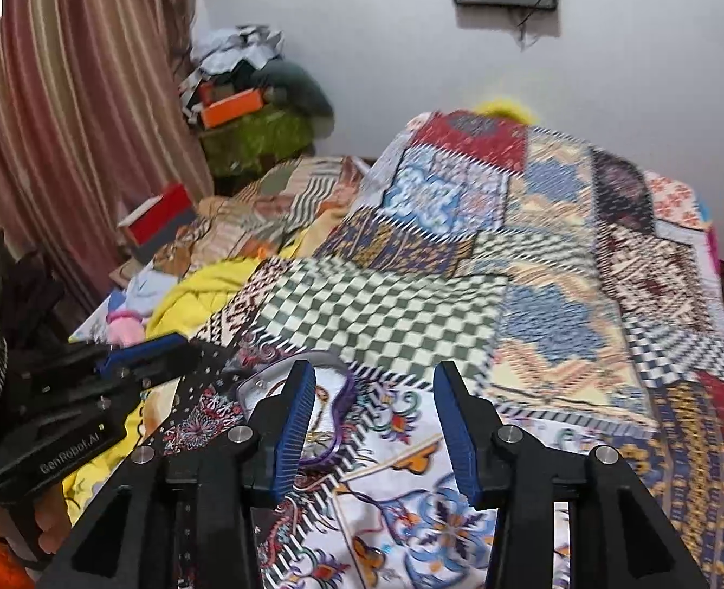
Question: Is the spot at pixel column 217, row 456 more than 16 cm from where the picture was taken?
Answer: no

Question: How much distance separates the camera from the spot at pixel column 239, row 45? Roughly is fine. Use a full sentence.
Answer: Measured from the camera, the spot at pixel column 239, row 45 is 117 cm away.

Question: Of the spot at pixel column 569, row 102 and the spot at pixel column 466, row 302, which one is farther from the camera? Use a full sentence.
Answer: When the spot at pixel column 466, row 302 and the spot at pixel column 569, row 102 are compared by camera distance, the farther is the spot at pixel column 569, row 102.

